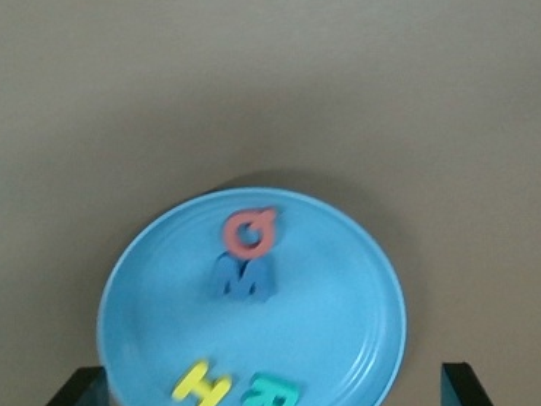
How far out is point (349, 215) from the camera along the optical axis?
1.236 feet

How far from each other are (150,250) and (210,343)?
7.9 centimetres

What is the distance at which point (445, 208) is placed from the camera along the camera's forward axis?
1.230ft

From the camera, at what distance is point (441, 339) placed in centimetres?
40.1

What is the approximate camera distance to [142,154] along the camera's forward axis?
14.36 inches

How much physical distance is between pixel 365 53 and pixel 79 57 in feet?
0.58

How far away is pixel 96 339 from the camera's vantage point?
0.40 meters

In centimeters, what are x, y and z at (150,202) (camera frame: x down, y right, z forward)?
(-0.1, -7.7, 37.3)

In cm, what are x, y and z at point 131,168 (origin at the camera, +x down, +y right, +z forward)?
(-2.2, -8.8, 36.7)

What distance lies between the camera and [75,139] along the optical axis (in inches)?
14.26

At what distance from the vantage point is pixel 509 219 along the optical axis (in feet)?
1.24

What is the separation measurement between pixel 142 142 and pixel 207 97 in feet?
0.17

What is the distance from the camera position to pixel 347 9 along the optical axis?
341mm

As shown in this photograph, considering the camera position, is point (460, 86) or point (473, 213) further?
point (473, 213)

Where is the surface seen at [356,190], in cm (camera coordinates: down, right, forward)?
(-0.8, 5.7, 37.2)

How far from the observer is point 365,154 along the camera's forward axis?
0.36 metres

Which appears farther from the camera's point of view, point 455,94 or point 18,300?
point 18,300

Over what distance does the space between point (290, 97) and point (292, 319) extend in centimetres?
15.1

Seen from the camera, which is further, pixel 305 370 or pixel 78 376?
pixel 305 370

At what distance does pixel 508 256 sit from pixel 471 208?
1.79 inches

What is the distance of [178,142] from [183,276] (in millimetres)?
89

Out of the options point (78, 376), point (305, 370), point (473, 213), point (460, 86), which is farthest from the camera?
point (305, 370)

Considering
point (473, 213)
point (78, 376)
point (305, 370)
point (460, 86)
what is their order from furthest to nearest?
point (305, 370), point (473, 213), point (460, 86), point (78, 376)
